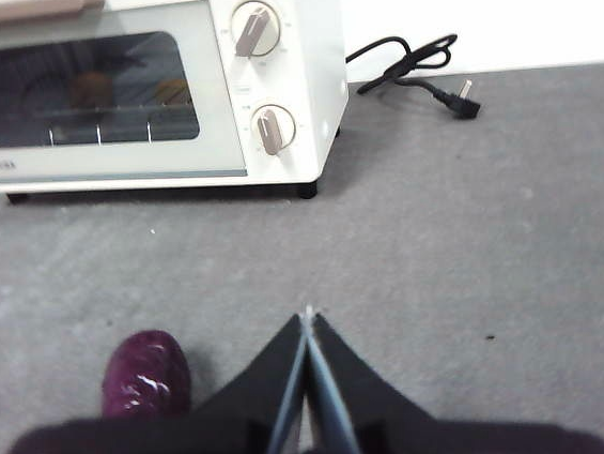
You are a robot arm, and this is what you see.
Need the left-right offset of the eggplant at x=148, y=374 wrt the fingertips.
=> Something like 8.0 cm to the left.
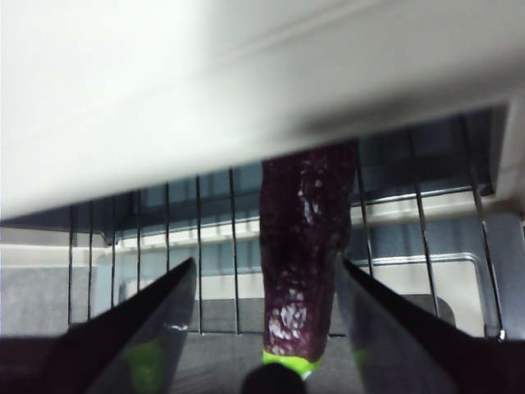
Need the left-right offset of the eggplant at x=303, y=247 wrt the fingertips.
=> Something like 1.3 cm to the right.
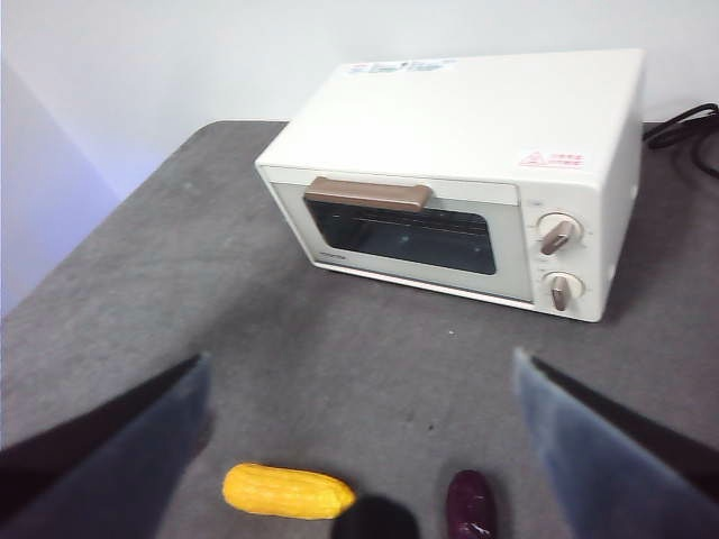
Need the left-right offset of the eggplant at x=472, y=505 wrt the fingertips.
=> Something like 8.5 cm to the right.
